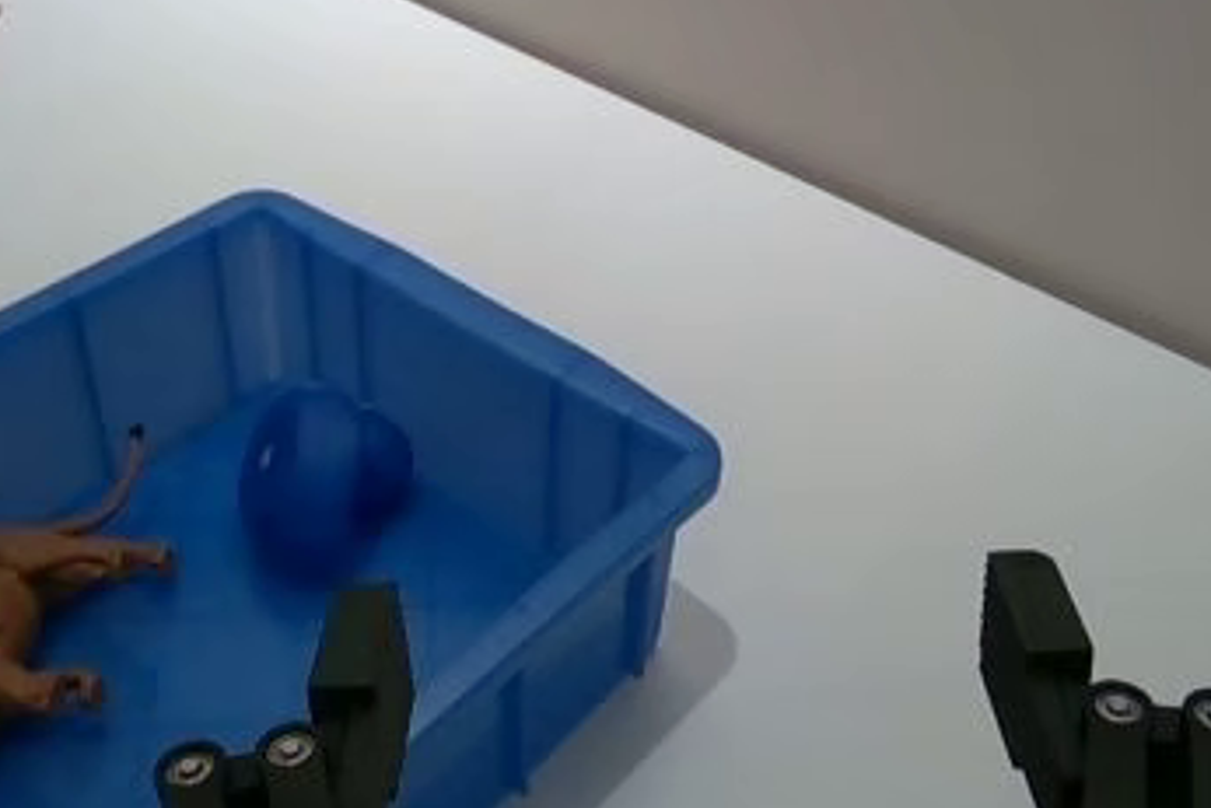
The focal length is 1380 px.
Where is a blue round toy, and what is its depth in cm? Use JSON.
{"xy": [330, 463], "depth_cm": 37.9}
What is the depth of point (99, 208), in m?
0.522
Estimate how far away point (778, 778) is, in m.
0.348
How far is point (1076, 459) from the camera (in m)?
0.452
